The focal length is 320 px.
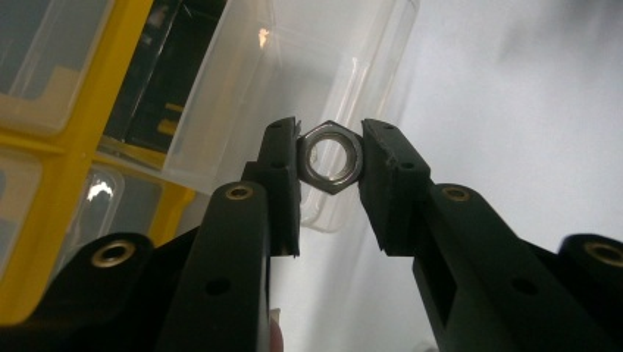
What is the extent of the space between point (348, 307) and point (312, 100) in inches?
6.09

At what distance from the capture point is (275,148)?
96 mm

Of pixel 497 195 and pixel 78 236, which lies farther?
pixel 497 195

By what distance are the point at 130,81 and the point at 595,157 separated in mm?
339

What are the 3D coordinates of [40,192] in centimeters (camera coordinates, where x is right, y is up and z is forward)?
(-9.7, -0.6, 11.3)

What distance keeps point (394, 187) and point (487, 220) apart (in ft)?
0.075

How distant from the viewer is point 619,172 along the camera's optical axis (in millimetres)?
234

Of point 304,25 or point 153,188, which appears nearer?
point 153,188

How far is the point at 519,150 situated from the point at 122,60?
256mm

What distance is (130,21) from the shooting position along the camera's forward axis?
4.89 inches

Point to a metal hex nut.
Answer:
(332, 156)

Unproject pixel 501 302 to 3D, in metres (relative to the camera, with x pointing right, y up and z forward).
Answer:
(0.031, -0.021, 0.051)

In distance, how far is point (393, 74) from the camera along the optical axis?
0.242 metres

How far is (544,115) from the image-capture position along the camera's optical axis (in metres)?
0.238

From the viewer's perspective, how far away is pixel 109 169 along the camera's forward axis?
0.441 feet

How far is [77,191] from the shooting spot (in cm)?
12.1

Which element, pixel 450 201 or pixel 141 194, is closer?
pixel 450 201

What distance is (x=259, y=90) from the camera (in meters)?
0.244
